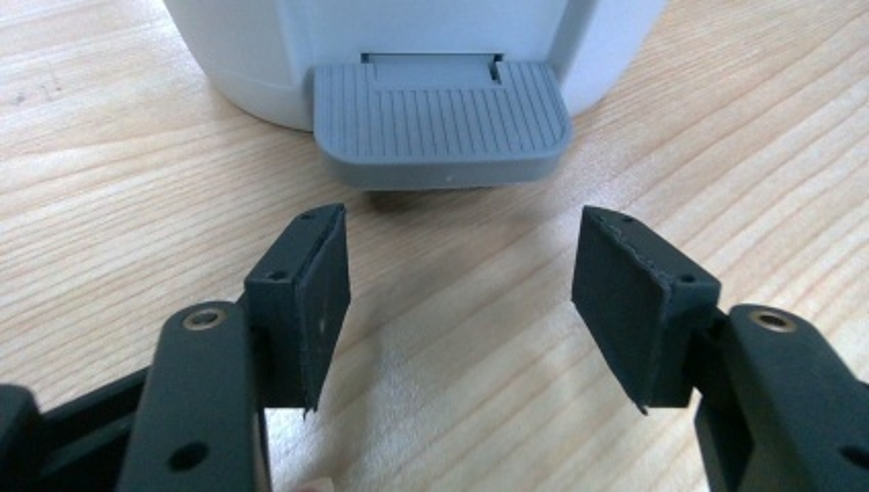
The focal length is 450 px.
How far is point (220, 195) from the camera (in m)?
0.134
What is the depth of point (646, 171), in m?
0.151
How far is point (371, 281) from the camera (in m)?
0.123
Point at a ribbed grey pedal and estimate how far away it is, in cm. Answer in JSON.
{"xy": [433, 119], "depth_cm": 11.4}
